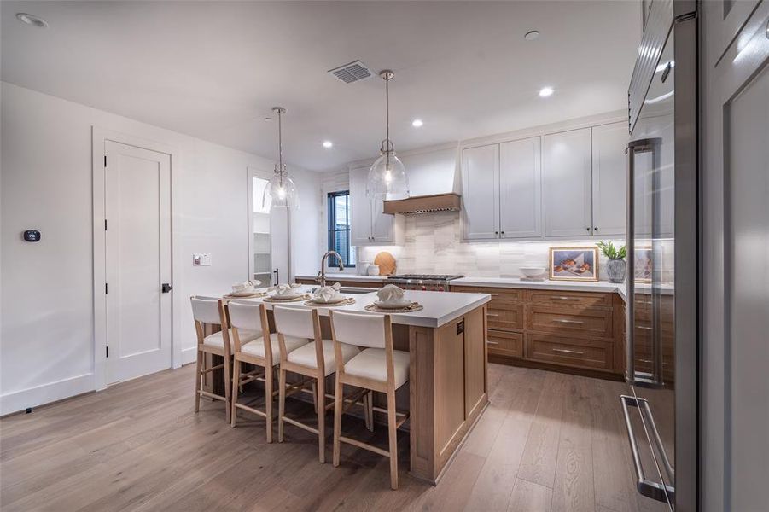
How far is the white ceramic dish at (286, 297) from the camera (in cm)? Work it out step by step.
Edges: (269, 298), (302, 297)
Physical size ≈ 25.6 cm
Size in pixels = √((302 − 269)² + (298 − 297)²) = 33 px
Focal length ≈ 340 px
Distance = focal length × physical size / size in pixels = 340 × 25.6 / 33 = 263.8 cm
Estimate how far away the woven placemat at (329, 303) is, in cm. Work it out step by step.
Edges: (304, 303), (355, 301)
Physical size ≈ 36.1 cm
Size in pixels = √((355 − 304)² + (303 − 301)²) = 51 px
Distance = focal length × physical size / size in pixels = 340 × 36.1 / 51 = 240.7 cm
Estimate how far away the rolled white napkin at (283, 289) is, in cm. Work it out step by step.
Edges: (269, 292), (302, 292)
Physical size ≈ 26.2 cm
Size in pixels = 302 − 269 = 33 px
Distance = focal length × physical size / size in pixels = 340 × 26.2 / 33 = 269.9 cm
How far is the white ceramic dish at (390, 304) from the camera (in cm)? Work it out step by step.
Edges: (374, 304), (411, 303)
Physical size ≈ 22.9 cm
Size in pixels = √((411 − 374)² + (304 − 303)²) = 37 px
Distance = focal length × physical size / size in pixels = 340 × 22.9 / 37 = 210.4 cm
